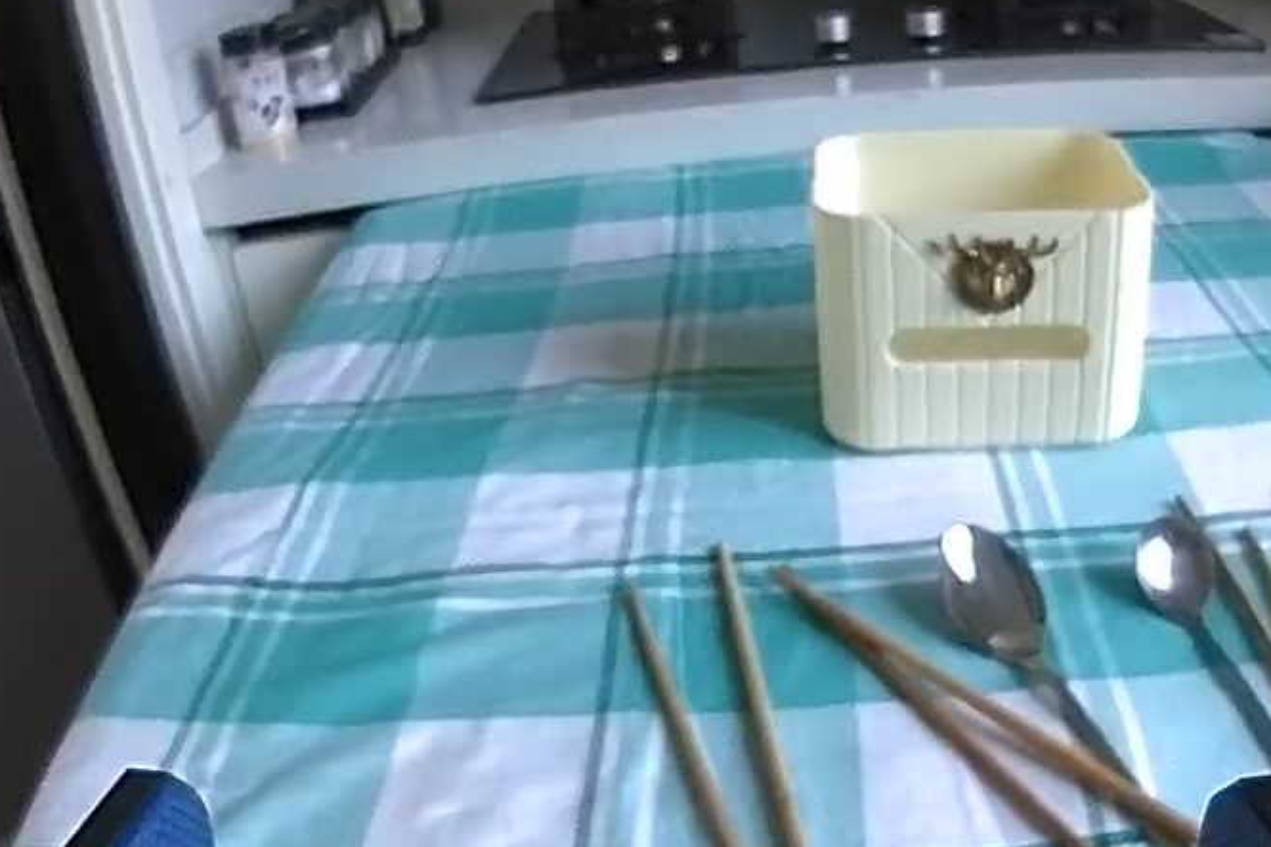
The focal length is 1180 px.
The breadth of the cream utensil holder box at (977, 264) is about 15.7 cm.
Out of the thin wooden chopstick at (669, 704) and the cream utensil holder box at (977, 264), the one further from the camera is the cream utensil holder box.
